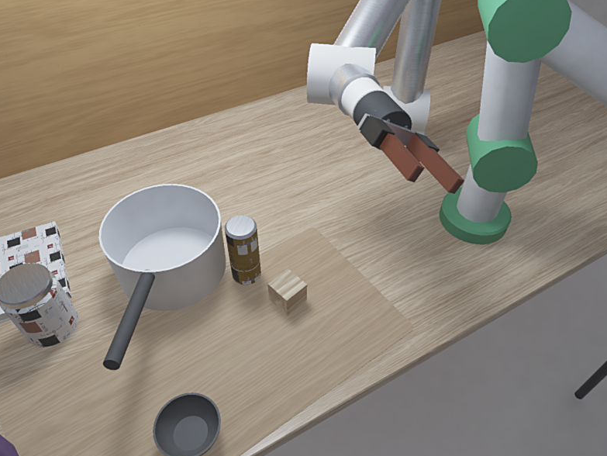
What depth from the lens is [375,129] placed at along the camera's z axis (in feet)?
2.028

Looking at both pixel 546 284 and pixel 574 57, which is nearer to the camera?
pixel 574 57

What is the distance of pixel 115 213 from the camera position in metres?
0.860

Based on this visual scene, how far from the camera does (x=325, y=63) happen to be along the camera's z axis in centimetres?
75.0

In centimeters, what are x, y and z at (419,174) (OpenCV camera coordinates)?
(13.5, -6.3, 57.2)

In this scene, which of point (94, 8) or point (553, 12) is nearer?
point (553, 12)

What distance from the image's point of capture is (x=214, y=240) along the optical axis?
2.638ft

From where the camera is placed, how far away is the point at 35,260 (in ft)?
2.933

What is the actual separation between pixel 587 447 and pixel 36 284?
1585mm

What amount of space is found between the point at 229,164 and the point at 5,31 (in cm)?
48.0

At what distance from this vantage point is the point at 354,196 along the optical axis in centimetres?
104.1

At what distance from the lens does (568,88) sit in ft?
4.377

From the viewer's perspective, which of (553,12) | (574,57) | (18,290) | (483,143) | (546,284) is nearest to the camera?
(553,12)

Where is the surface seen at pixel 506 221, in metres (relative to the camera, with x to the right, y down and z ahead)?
(0.395, -0.013, 0.949)

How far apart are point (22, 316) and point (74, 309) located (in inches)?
4.02

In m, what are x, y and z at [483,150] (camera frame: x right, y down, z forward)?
(0.300, -0.129, 0.814)

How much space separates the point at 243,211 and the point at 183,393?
0.393 m

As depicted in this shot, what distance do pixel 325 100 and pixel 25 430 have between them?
0.666 meters

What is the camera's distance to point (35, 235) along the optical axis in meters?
0.934

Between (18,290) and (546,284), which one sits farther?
(546,284)

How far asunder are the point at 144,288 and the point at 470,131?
0.618m

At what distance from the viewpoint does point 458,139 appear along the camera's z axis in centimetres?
117.5

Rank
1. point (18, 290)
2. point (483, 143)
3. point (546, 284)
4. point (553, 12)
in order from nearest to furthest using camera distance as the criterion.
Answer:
point (553, 12), point (18, 290), point (483, 143), point (546, 284)
